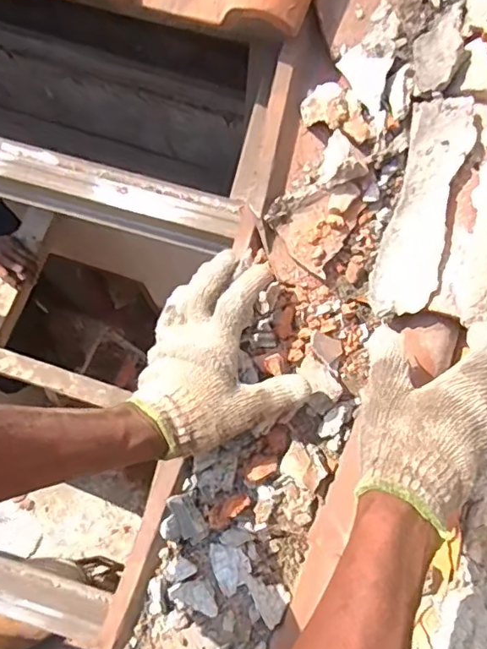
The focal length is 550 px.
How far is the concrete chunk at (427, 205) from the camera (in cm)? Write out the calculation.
Edges: (449, 97), (390, 319)
True size: about 20.1 cm
Size in pixels = sqrt((449 - 390)^2 + (319 - 97)^2) = 230 px
Depth = focal length * true size / size in pixels = 550 * 20.1 / 230 = 48.1 cm
